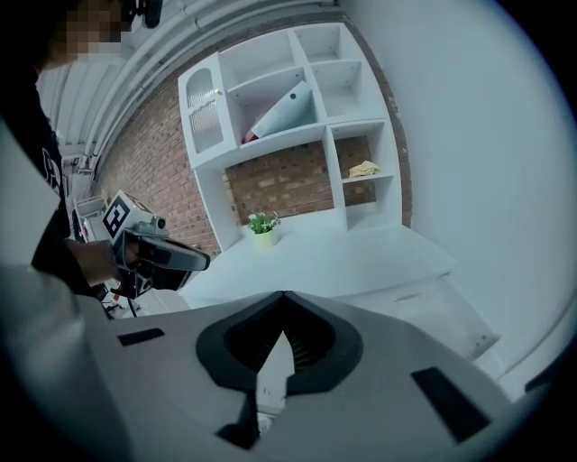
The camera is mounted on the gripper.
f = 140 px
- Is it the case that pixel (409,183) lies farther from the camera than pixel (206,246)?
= no
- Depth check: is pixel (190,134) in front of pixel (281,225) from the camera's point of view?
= yes
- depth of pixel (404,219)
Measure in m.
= 0.841
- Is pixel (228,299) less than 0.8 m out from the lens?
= yes
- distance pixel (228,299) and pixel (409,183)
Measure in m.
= 1.259
